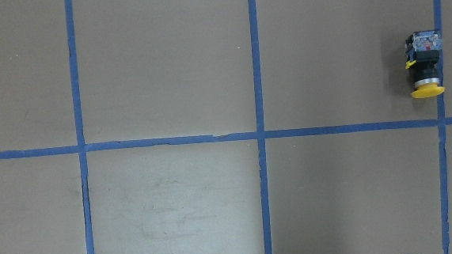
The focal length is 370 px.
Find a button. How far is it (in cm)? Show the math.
Position in the image: (423, 64)
Opposite edges: (422, 31), (426, 96)
Size in pixels = sqrt((426 - 422)^2 + (96 - 31)^2) = 65 px
Actual size: about 8.0 cm
Distance = focal length * actual size / size in pixels = 370 * 8.0 / 65 = 45.5 cm
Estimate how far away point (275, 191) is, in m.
0.495
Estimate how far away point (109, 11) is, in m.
0.480
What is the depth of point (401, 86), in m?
0.486
